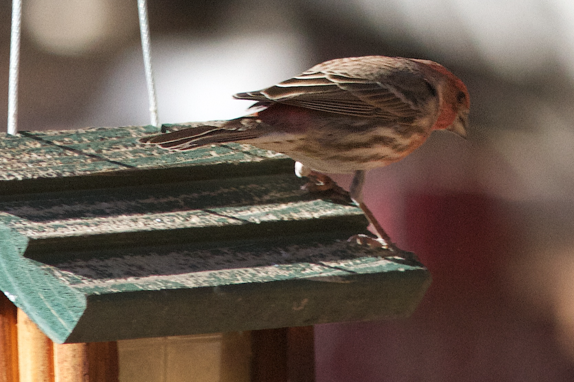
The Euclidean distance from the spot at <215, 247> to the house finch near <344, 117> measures 98 mm.
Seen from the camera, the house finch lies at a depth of 491 mm.
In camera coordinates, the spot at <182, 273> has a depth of 401 mm.
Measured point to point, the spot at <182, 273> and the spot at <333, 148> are 111 mm apart.
